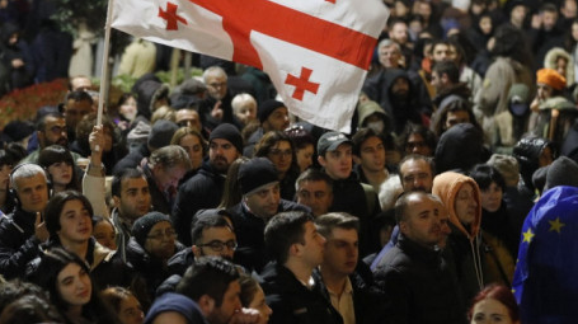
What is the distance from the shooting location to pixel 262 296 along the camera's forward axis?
8.49m

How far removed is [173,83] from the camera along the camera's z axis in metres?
20.9

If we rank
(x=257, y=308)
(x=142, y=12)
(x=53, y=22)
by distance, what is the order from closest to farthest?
1. (x=257, y=308)
2. (x=142, y=12)
3. (x=53, y=22)

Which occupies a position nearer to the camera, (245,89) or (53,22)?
(245,89)

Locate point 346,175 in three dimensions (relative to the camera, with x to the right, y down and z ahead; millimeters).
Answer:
(398, 97, 12229)

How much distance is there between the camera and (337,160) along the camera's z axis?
40.0ft

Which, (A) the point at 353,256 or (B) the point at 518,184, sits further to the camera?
(B) the point at 518,184

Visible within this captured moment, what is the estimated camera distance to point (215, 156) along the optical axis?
12.5 metres

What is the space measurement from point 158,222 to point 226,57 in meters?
1.49

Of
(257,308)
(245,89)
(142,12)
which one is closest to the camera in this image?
(257,308)

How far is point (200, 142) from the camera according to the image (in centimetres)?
1318

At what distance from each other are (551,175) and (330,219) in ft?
7.52

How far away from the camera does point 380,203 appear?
12418mm

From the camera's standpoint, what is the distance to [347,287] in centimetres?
965

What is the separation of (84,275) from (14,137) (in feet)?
25.9

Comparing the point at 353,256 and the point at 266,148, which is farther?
the point at 266,148

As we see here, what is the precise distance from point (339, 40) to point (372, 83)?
5.50 metres

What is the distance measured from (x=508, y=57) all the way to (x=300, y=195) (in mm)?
7723

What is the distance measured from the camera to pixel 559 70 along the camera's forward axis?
18964 millimetres

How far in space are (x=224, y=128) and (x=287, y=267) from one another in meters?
3.55

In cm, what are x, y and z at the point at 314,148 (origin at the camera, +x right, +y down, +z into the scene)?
(20, -11, 1354)

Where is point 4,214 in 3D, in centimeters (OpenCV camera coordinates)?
(-187, 34, 1152)

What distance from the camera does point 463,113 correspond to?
1487cm
